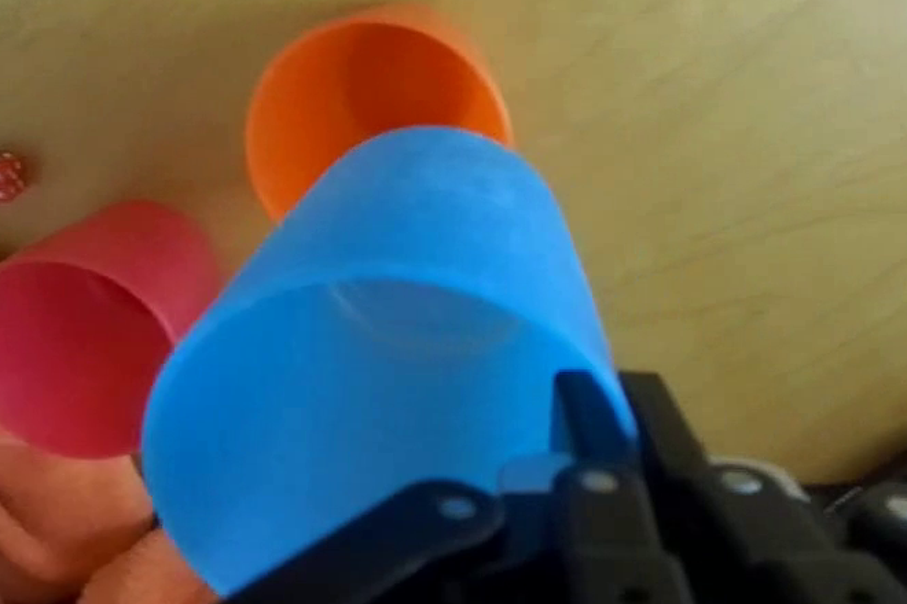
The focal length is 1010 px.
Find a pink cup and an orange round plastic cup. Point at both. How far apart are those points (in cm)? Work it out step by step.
Pink cup: at (77, 315), depth ≈ 38.8 cm
Orange round plastic cup: at (382, 72), depth ≈ 35.4 cm
Offset in the image plane ≈ 14.6 cm
Depth offset = 38.8 - 35.4 = 3.4 cm
Total distance = sqrt(offset in the image plane^2 + depth offset^2) = sqrt(14.6^2 + 3.4^2) = 15.0 cm
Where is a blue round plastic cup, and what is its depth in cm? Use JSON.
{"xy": [357, 374], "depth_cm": 21.5}
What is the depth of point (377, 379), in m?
0.22
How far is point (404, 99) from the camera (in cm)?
35.8
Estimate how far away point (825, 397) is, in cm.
41.0
